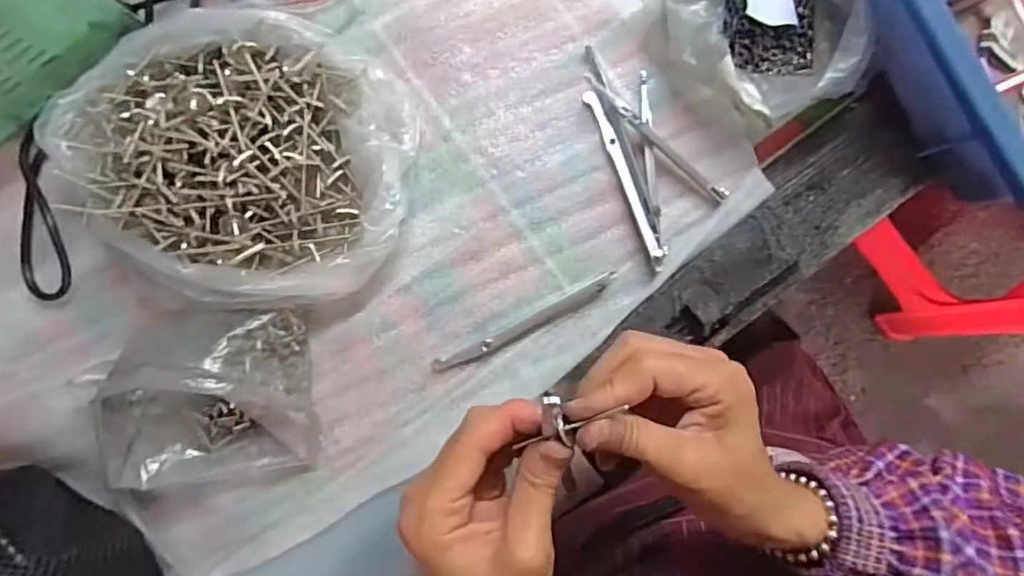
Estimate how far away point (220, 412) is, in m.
0.313
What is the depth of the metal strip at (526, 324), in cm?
35.8
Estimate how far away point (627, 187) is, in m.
0.359
